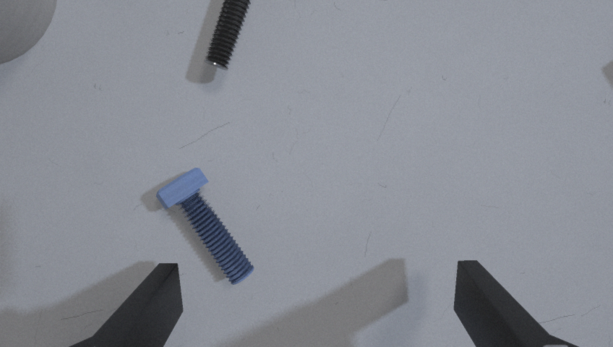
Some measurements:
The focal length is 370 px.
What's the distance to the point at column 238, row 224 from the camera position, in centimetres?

16.6 centimetres

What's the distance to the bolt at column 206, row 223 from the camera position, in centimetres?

15.1 centimetres

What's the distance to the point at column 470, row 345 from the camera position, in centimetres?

17.7 centimetres

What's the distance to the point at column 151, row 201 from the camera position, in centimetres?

16.3 centimetres

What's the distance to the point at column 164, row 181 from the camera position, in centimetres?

16.2 centimetres

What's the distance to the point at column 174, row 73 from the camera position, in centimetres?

15.7 centimetres

